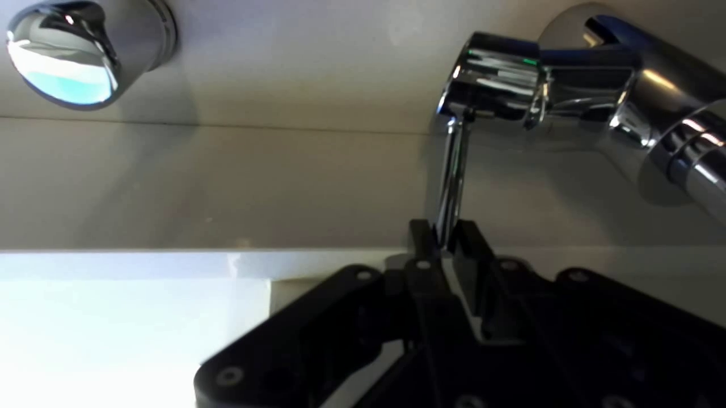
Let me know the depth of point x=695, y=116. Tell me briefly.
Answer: About 0.156 metres from the camera.
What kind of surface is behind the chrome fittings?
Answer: They are against a plain, smooth, pale greyish surface.
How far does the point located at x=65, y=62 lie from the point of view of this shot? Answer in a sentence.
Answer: I'd estimate 0.161 metres.
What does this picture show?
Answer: A black robotic gripper is at the thin lever of a shiny chrome fixture that looks like a faucet, with a round chrome piece at the upper left.
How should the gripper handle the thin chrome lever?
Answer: Grip it lightly and move it gently.
